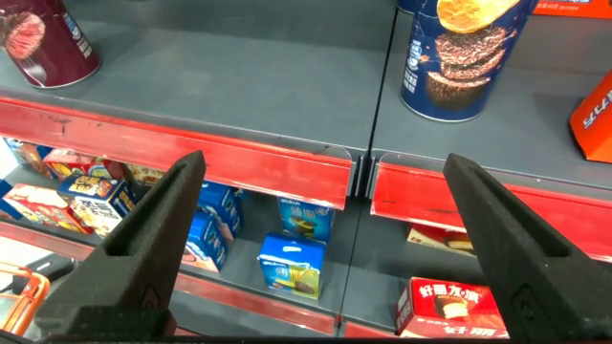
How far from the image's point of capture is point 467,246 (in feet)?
1.82

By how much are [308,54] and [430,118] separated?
0.14m

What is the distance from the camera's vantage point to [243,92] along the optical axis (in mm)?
275

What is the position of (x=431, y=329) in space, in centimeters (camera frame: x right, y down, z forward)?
(17.5, 21.9, 42.9)

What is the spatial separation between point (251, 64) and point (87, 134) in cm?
16.1

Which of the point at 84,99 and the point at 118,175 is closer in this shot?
the point at 84,99

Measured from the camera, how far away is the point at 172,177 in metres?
0.10

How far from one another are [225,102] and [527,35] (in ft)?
0.98

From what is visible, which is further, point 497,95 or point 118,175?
point 118,175

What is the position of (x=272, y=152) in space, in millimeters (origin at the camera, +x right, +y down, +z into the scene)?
(-25, -14, 236)

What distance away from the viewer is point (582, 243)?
20.6cm

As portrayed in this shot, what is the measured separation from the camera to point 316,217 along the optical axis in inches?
20.63

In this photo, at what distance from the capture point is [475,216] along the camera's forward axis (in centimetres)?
10.0

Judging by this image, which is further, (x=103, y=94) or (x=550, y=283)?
(x=103, y=94)

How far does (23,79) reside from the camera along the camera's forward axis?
30.5cm

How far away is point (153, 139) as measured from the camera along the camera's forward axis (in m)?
0.26

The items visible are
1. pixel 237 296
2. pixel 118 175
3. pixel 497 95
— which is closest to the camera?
pixel 497 95

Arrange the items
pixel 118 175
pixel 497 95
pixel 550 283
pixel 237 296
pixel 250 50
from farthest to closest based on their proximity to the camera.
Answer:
pixel 118 175
pixel 237 296
pixel 250 50
pixel 497 95
pixel 550 283

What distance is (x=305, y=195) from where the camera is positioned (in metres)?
0.24

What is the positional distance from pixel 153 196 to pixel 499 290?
104 millimetres

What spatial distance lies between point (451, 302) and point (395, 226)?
0.648ft

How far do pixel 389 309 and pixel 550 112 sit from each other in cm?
39.1

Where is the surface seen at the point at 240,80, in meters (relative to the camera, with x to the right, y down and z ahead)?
(-0.059, -0.083, 0.286)
